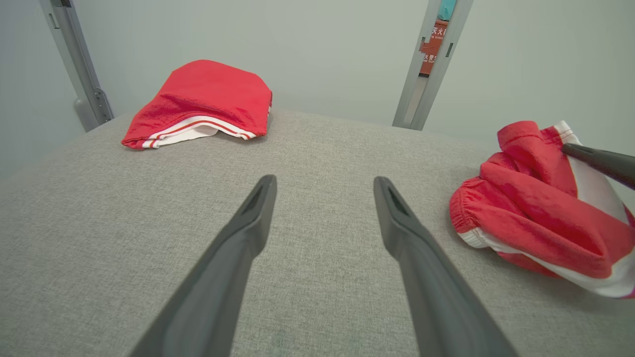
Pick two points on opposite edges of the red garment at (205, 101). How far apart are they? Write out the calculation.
Actual size ≈ 17.5 cm
Edges: (143, 107), (271, 95)
Apparent size = √((271 - 143)² + (107 - 95)²) = 129 px
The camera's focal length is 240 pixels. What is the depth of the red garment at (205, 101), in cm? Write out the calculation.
Distance from the camera = focal length × actual size / apparent size = 240 × 17.5 / 129 = 32.6 cm
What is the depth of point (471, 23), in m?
0.586
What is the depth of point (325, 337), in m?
0.162
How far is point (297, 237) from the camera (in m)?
0.218
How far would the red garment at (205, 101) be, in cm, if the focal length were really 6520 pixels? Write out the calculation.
Distance from the camera = focal length × actual size / apparent size = 6520 × 17.5 / 129 = 884.5 cm
